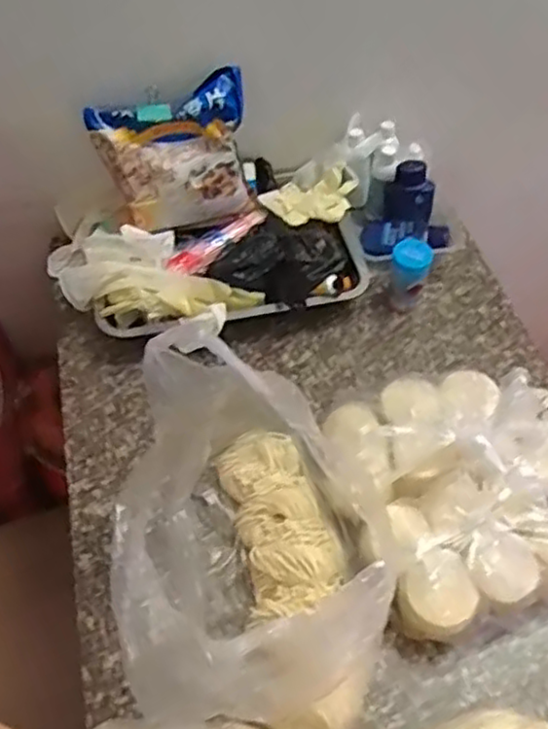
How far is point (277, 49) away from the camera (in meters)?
0.914

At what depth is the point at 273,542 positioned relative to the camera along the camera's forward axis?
28.52 inches

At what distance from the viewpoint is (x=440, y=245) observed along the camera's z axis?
3.082ft

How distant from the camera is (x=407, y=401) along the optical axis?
2.484 ft

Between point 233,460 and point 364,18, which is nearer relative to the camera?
point 233,460

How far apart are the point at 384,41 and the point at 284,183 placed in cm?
28.3

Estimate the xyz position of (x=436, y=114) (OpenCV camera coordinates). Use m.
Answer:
(0.300, -0.463, 1.300)

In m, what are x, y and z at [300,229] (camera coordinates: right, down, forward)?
(0.036, -0.183, 0.960)

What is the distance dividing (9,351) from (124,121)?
1.689 ft

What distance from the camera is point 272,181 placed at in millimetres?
999

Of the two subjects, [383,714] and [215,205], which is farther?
[215,205]

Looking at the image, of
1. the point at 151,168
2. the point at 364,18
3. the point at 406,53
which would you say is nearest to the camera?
the point at 151,168

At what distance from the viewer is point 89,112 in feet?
2.807

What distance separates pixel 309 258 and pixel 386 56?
0.415 metres

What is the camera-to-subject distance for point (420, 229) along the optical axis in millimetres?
978

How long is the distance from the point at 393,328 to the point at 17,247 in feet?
1.898

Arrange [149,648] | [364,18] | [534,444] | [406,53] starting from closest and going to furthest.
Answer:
1. [149,648]
2. [534,444]
3. [364,18]
4. [406,53]

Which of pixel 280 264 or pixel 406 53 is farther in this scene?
pixel 406 53

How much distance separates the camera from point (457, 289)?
964 mm

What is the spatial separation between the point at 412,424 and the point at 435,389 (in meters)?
0.067

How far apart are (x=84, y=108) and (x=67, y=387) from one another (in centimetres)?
33.6

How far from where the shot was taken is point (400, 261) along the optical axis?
2.935 ft

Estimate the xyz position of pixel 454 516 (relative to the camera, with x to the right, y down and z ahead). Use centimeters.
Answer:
(17.1, 14.4, 68.6)
